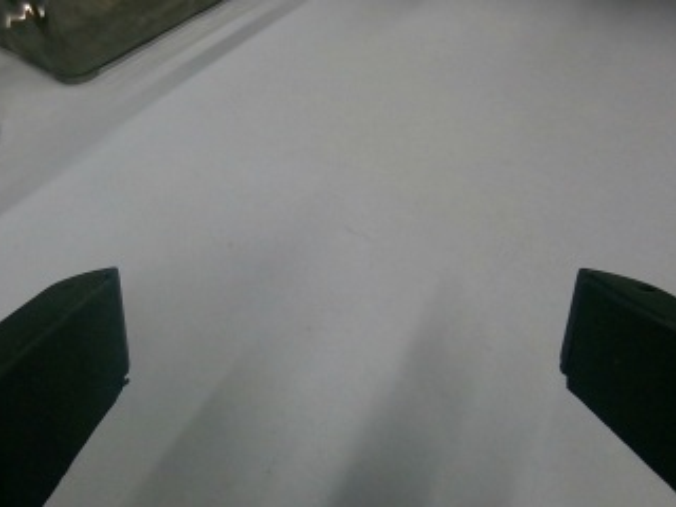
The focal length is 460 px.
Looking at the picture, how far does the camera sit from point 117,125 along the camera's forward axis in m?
0.18

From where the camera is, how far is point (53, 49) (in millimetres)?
175

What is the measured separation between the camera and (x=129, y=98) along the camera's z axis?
0.19 metres

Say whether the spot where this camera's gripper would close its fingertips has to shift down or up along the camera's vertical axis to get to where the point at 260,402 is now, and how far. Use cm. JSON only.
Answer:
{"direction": "down", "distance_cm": 3.3}

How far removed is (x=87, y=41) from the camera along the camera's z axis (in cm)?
18.1

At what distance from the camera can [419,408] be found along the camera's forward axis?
0.433 feet

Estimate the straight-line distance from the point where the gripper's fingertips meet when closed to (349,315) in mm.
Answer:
34

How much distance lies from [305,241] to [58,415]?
0.350ft

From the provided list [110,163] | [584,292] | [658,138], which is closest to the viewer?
[584,292]

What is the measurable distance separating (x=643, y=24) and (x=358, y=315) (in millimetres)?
307

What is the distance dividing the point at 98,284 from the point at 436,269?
0.12 meters

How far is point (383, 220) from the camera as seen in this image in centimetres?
17.2

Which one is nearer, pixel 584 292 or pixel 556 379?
pixel 584 292

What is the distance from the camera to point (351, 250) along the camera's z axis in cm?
16.2

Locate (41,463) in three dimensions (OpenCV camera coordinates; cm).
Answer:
(-3.9, 2.8, 5.7)

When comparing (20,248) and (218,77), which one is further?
(218,77)

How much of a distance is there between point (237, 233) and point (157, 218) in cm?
2.8

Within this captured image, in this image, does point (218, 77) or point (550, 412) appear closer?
point (550, 412)

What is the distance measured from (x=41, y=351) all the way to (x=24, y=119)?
157 mm

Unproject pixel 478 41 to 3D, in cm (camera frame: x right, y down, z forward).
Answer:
(7.9, -12.1, 26.7)

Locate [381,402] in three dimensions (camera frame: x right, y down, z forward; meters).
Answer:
(0.012, 0.042, 0.131)

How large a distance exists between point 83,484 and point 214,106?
0.490 ft

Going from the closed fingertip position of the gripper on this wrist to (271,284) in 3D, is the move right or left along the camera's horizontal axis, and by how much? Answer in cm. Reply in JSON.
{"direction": "left", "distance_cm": 2.2}

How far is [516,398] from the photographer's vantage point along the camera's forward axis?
5.49 inches

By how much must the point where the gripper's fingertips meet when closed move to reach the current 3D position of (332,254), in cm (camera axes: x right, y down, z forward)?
(-0.3, -0.7, 4.5)

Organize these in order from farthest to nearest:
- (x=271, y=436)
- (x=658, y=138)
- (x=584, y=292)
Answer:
1. (x=658, y=138)
2. (x=271, y=436)
3. (x=584, y=292)

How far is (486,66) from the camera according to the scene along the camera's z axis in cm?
25.1
